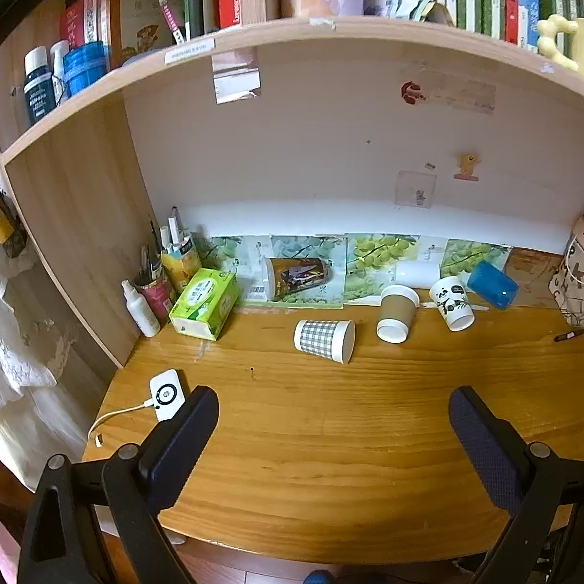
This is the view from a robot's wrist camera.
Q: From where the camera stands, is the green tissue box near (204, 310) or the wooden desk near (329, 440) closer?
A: The wooden desk, I think.
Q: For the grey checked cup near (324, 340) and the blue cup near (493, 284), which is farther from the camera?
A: The blue cup, it's more distant.
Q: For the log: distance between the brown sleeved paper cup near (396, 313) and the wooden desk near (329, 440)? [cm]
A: Straight line: 23.1 centimeters.
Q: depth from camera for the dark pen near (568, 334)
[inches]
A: The depth is 18.8 inches.
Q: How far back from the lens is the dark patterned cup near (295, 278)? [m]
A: That's 0.557 meters.
